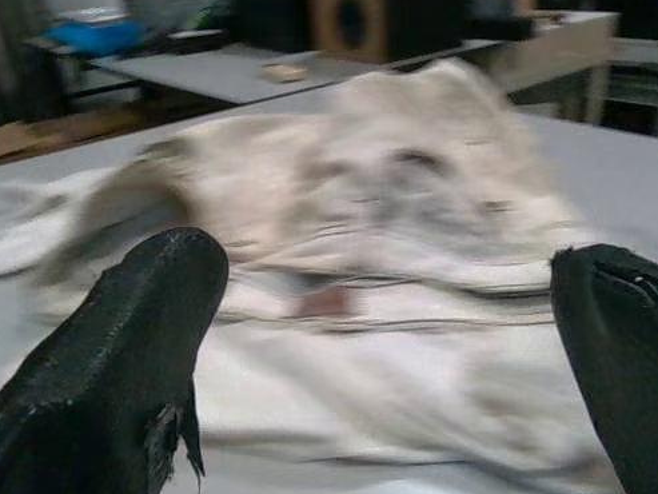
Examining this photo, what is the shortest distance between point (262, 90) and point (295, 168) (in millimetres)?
566

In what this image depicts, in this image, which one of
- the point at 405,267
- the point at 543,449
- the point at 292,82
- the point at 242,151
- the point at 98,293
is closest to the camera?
the point at 98,293

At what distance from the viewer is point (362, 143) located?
378mm

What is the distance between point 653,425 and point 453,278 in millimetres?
254

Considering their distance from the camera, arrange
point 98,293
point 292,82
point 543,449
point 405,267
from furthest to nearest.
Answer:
point 292,82 > point 405,267 > point 543,449 > point 98,293

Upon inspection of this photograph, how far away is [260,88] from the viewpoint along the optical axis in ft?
3.01

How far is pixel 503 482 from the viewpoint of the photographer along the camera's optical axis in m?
0.23

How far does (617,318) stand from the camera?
7.9 centimetres

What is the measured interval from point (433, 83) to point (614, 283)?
1.507ft

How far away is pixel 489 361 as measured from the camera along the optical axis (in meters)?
0.26

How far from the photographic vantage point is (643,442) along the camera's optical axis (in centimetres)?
7.4

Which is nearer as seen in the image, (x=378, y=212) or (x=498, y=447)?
(x=498, y=447)

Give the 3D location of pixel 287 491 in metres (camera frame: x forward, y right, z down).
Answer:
(0.239, -0.018, 0.106)

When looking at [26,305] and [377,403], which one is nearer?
[377,403]

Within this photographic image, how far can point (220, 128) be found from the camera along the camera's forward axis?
490 mm

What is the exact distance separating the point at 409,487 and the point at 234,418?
0.09 metres

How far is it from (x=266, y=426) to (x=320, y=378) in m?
0.04

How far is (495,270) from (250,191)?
0.19 meters

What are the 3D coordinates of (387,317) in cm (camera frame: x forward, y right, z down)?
(30.6, 3.3, 3.9)

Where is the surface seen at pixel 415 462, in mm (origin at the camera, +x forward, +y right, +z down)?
(240, 38, 94)

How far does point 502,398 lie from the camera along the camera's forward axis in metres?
0.24

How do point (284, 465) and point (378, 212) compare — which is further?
point (378, 212)

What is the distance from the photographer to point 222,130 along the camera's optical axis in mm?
491
